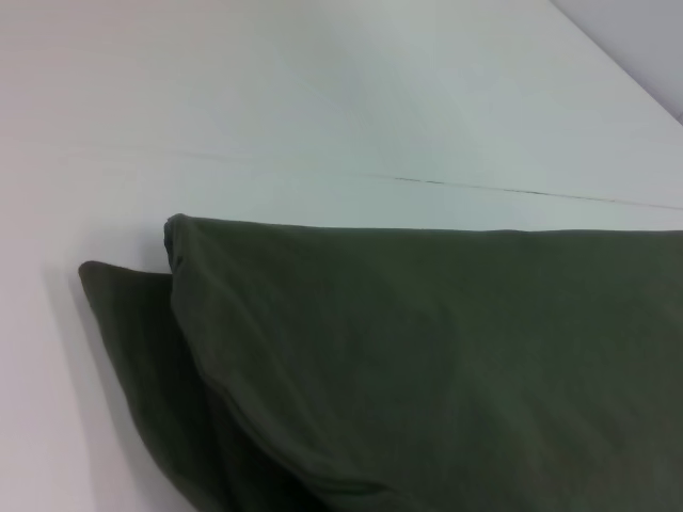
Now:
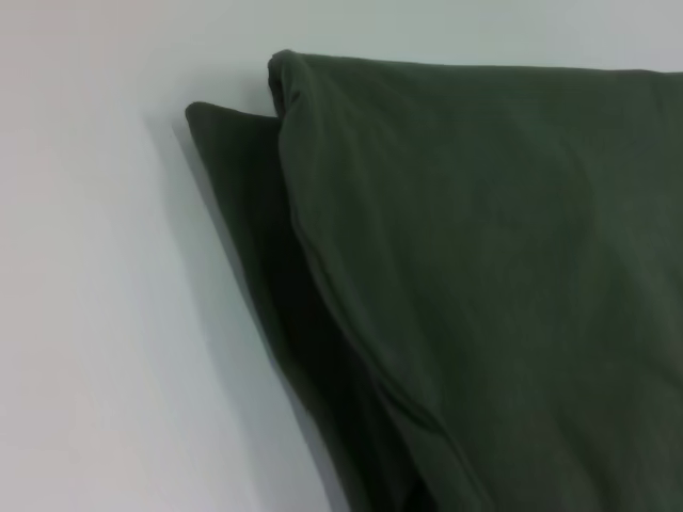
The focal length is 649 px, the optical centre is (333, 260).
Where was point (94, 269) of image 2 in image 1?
out of view
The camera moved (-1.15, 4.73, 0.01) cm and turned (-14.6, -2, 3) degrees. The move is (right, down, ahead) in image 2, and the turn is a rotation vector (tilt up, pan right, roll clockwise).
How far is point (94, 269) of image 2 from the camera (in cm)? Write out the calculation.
Match in image 1: out of view, so can't triangulate
Estimated depth: about 22.6 cm
